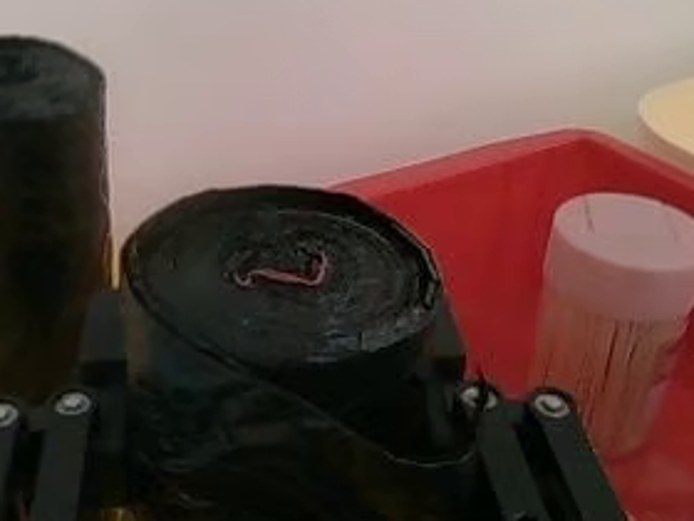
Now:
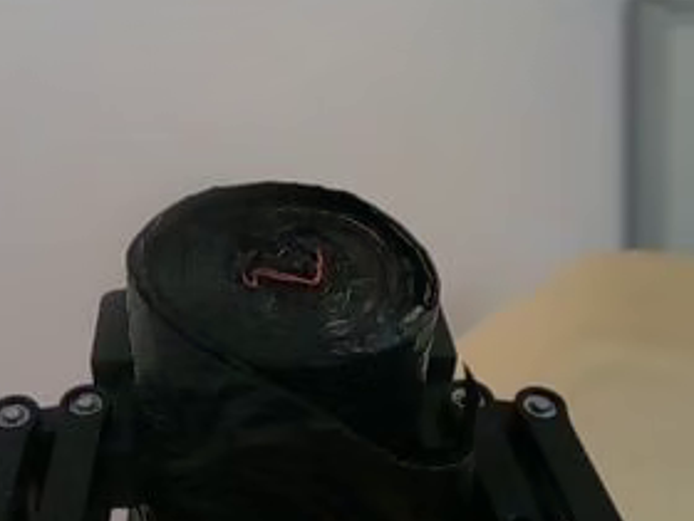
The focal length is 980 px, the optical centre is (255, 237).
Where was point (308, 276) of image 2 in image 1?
moved
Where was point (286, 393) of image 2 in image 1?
moved
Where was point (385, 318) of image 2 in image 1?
on the gripper
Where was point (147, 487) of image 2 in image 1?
on the gripper
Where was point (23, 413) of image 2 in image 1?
on the gripper
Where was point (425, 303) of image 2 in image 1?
on the gripper
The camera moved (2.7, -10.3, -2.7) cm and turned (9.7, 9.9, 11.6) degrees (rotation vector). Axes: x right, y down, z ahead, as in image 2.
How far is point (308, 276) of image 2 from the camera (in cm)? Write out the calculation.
Same point in image 1: it moved, so can't triangulate
Depth: about 15.1 cm
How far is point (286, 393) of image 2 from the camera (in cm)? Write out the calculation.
Same point in image 1: it moved, so can't triangulate
Depth: about 13.8 cm
